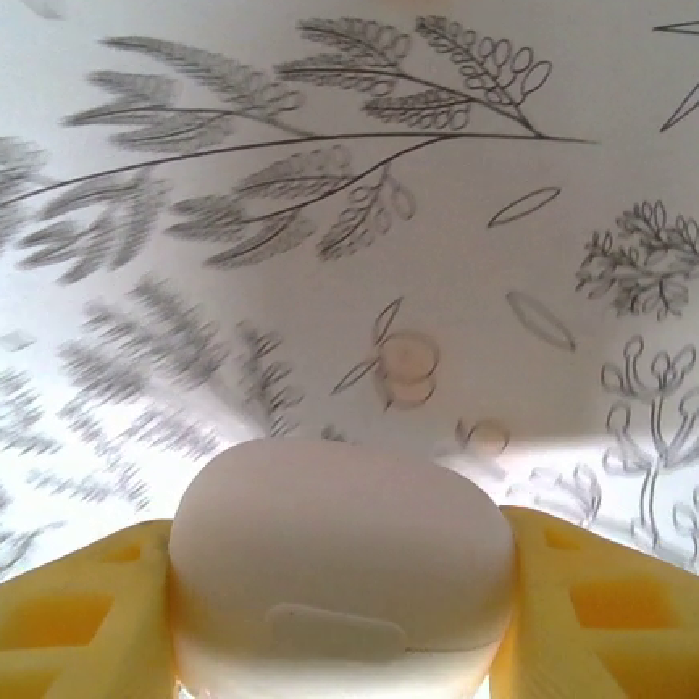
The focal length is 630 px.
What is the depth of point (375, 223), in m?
0.096
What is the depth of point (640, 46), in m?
0.083
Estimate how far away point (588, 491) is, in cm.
10.9
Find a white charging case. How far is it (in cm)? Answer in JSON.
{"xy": [341, 570], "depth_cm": 7.0}
